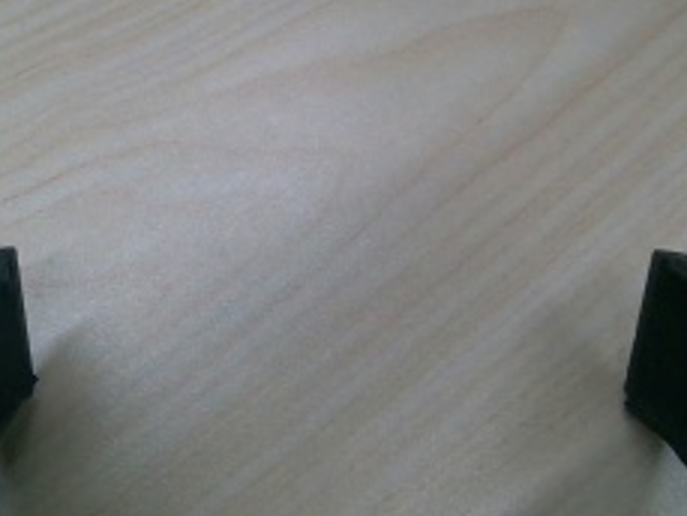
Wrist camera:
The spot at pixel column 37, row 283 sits 10.1 centimetres from the camera.
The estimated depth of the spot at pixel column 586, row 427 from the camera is 10.0 centimetres.
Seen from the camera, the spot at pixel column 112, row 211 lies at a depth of 10.7 centimetres.
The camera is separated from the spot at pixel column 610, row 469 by 9.7 centimetres.
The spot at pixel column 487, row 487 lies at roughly 9.4 centimetres from the camera.
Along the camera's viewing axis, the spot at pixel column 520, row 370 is 10.2 centimetres out.
